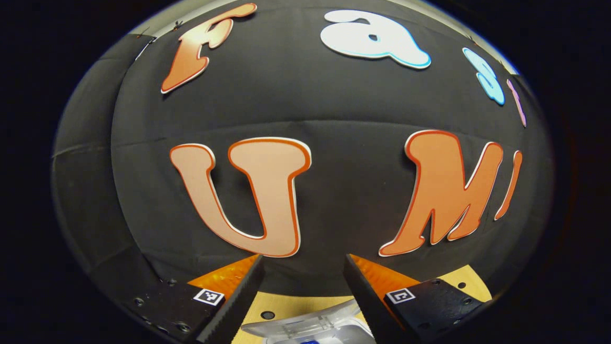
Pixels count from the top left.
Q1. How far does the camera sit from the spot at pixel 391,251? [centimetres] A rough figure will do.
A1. Somewhere near 31 centimetres.

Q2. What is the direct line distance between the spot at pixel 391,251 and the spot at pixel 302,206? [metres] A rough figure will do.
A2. About 0.25 metres, straight-line.

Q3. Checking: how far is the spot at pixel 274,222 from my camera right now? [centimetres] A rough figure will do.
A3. Depth: 30 centimetres.

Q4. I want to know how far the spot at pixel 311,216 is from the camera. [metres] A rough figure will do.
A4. That's 0.30 metres.

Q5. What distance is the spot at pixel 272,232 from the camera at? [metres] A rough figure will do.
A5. Its depth is about 0.31 metres.

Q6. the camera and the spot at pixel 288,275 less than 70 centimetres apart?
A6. Yes.

